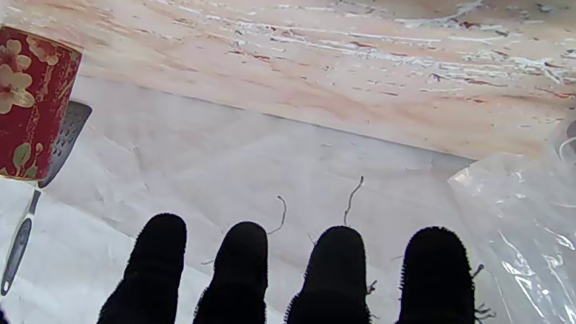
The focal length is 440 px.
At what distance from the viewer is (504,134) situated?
382 millimetres

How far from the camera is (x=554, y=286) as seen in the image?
8.63 inches

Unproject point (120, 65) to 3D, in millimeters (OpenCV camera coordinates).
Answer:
(-214, -124, 527)

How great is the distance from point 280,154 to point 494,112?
344mm

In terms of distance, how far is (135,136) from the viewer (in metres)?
0.674

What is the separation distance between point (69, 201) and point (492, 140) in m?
0.609

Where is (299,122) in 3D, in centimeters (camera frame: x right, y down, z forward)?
(1.3, -5.7, 63.7)

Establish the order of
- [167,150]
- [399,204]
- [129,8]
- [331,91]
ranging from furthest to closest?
1. [167,150]
2. [399,204]
3. [331,91]
4. [129,8]

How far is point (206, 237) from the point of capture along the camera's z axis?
2.027 ft

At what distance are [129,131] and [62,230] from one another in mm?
203

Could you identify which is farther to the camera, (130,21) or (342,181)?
(342,181)

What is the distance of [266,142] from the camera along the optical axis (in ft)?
2.063

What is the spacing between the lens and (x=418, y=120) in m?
0.406

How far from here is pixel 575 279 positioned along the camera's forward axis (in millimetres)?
215

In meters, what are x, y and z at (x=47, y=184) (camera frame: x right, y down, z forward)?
(-0.421, 0.040, 0.703)

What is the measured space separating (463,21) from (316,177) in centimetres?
43.8

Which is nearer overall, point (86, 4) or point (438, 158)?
point (86, 4)

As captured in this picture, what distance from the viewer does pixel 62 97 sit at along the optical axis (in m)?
0.479

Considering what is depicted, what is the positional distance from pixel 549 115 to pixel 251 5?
0.194 metres

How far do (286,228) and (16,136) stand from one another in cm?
36.1

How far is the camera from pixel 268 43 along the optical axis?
27.4 centimetres

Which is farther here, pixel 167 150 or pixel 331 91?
pixel 167 150

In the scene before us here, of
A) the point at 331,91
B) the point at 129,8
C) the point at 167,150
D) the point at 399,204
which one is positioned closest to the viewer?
the point at 129,8
